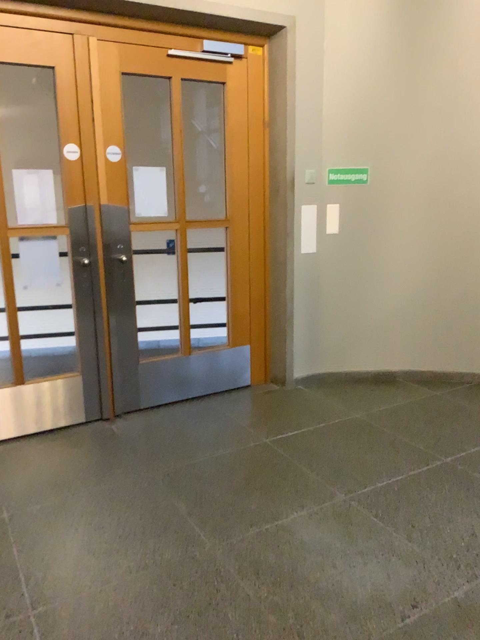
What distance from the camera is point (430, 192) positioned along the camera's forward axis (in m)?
3.75

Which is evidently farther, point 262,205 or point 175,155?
point 262,205

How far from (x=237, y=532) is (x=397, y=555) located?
64 centimetres

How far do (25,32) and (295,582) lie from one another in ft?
9.54

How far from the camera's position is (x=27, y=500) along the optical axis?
2.47m

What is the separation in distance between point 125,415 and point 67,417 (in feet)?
1.19

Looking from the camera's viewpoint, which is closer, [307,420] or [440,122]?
[307,420]

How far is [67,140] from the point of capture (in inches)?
117

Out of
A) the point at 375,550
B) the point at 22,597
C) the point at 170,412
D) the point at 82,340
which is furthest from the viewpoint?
the point at 170,412

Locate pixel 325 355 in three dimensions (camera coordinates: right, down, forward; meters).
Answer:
(0.64, 0.31, 4.00)

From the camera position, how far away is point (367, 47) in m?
3.56

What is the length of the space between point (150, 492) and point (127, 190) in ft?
5.75

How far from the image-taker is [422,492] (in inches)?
98.9

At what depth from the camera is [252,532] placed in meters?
2.21

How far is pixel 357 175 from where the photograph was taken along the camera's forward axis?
12.2 feet

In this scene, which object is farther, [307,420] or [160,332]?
[160,332]

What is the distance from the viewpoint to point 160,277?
11.4 feet

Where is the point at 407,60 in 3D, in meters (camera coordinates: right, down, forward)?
(1.13, -1.69, 3.58)

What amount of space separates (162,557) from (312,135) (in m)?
2.79

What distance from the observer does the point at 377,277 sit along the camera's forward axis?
153 inches

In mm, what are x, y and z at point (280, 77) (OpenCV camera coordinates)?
(262, -1501, 3408)

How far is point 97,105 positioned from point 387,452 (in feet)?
8.26

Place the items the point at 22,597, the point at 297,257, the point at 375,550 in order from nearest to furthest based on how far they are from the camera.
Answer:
the point at 22,597 < the point at 375,550 < the point at 297,257
